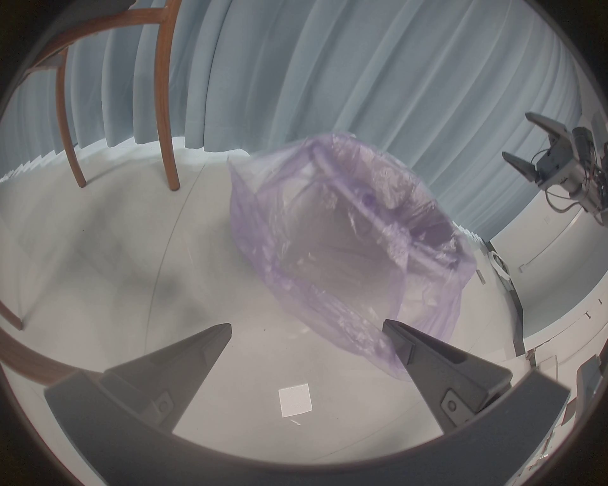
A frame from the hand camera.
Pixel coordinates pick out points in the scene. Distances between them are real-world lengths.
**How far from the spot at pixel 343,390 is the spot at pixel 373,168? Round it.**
37 centimetres.

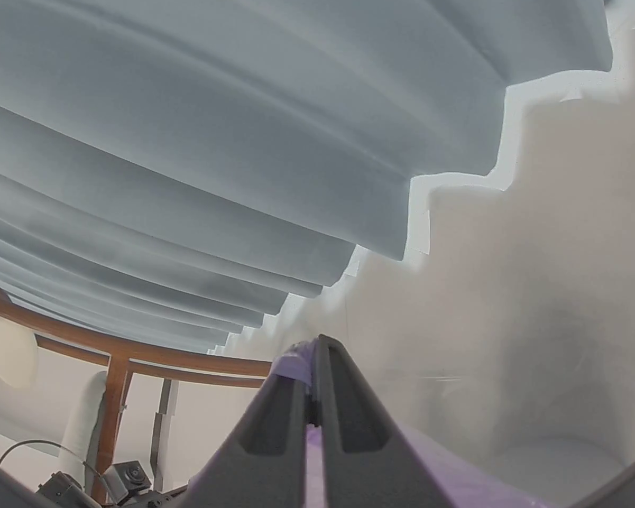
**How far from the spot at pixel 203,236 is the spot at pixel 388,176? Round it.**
31 centimetres.

